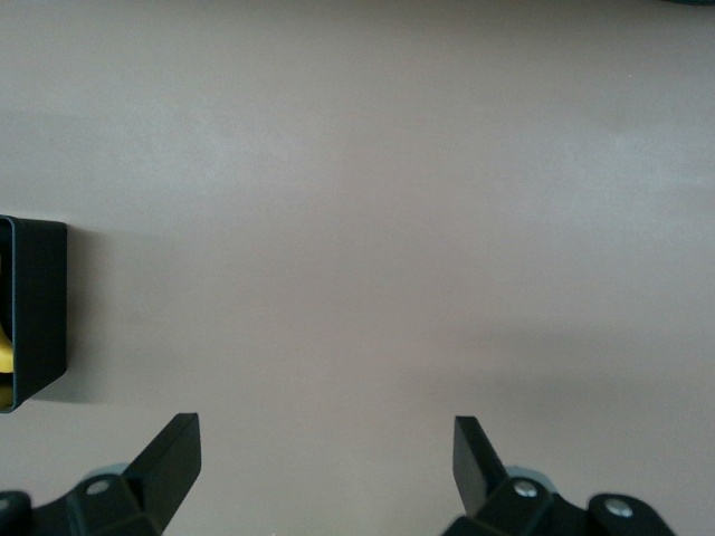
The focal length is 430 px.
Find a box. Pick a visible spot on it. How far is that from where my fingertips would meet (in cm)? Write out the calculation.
Where the fingertips would meet: at (331, 427), depth ≈ 16.4 cm
Box: at (39, 313), depth ≈ 53.2 cm
Forward = object depth - fingertip depth = 53.2 - 16.4 = 36.8 cm
Right of the fingertips ≈ -38.8 cm
Down from the fingertips ≈ -0.6 cm
Straight-line distance = √(forward² + right² + down²) = √(36.8² + (-38.8)² + (-0.6)²) = 53.5 cm
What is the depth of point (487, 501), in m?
0.105
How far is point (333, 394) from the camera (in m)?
0.611
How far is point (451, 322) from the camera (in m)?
0.598
